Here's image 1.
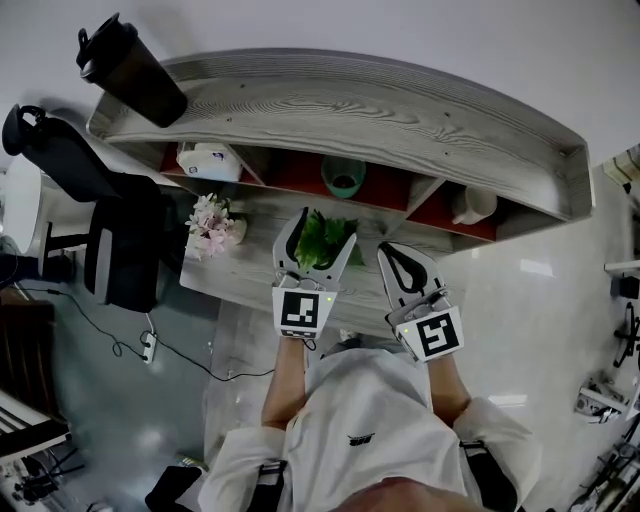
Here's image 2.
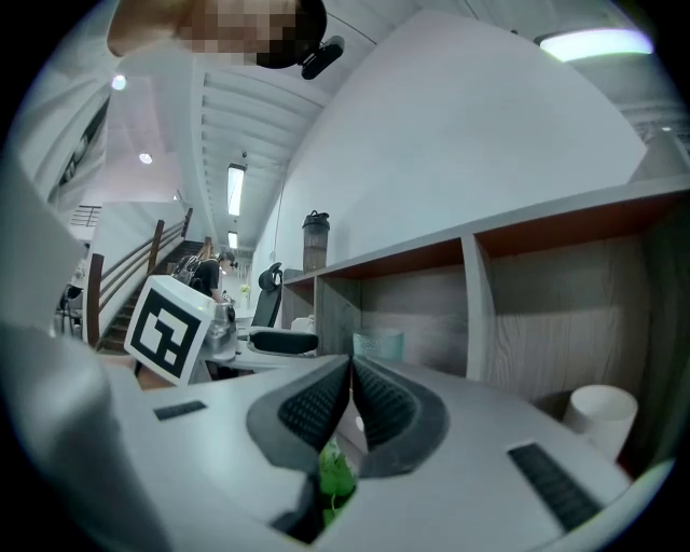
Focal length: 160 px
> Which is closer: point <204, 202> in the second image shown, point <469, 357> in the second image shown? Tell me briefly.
Point <469, 357> in the second image shown is nearer.
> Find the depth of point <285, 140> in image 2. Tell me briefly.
It's 1.41 m away.
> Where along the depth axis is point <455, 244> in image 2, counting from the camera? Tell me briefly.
Roughly 0.15 m from the viewpoint.
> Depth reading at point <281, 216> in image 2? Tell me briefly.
It's roughly 1.48 m from the lens.
